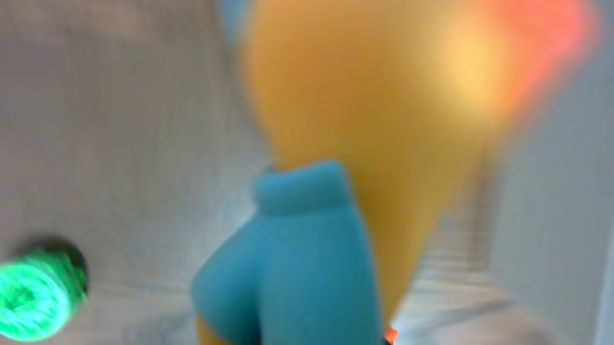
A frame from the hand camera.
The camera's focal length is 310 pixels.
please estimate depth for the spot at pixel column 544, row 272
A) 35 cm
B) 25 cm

B)

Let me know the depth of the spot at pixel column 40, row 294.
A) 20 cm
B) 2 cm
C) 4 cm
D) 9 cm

A)

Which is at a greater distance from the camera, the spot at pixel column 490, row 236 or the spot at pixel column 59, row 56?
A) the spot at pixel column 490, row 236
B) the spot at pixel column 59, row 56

A)

